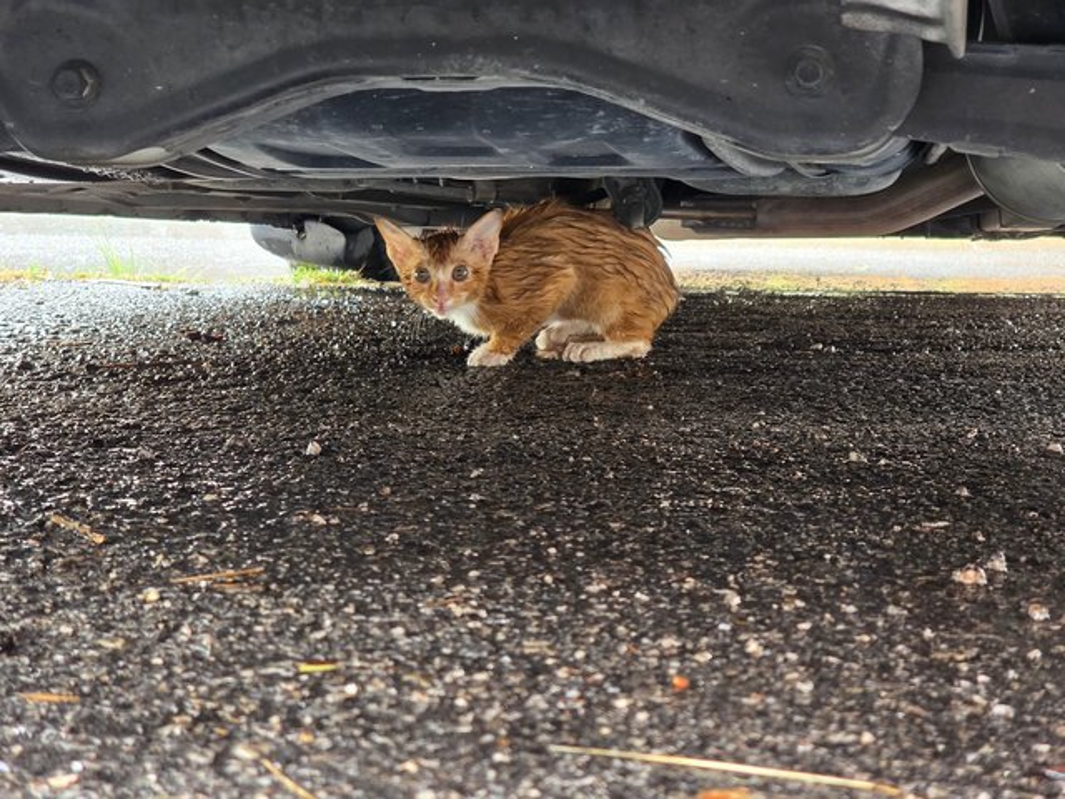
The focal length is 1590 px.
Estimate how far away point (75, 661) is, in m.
0.640
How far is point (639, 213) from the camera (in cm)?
100.1
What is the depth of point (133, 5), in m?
0.656
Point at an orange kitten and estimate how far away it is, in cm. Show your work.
Pixel: (539, 282)
Endpoints: (393, 262), (676, 298)
Apparent span = √((676 − 393)² + (298 − 262)²) = 285 px
Physical span ≈ 20.0 cm
Distance from the camera = focal length × physical span ÷ apparent span = 1590 × 20.0 ÷ 285 = 111.6 cm
